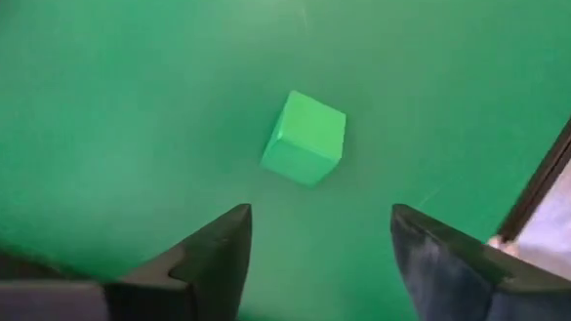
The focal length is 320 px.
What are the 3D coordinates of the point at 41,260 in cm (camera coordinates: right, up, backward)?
(-13.4, -5.5, -17.6)

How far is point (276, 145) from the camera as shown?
6.11 inches

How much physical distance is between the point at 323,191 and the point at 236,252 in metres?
0.100

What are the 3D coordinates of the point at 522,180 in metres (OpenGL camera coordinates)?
(0.146, -0.013, -0.187)

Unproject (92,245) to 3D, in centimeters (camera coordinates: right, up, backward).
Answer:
(-10.6, -4.7, -17.6)

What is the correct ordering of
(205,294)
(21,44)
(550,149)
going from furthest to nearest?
(550,149), (21,44), (205,294)

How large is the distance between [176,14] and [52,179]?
0.104 meters

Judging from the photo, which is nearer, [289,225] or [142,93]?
[142,93]

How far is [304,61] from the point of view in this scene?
0.157 m

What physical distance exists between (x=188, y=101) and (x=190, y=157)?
0.029m

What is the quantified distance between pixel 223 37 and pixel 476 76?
5.27 inches

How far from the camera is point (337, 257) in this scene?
19.2cm

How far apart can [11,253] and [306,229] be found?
161 mm

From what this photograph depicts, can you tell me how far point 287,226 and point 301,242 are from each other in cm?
1.4

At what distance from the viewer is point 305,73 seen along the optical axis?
0.159 metres

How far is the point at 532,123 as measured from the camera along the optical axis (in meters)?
0.177

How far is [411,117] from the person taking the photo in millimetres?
170

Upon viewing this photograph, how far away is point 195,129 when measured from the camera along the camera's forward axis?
0.162 meters

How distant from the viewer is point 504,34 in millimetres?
161

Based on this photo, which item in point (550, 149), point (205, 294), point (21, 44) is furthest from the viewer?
point (550, 149)

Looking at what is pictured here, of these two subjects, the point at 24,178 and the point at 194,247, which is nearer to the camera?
the point at 194,247

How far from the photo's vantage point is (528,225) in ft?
0.641

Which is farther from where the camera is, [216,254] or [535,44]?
[535,44]
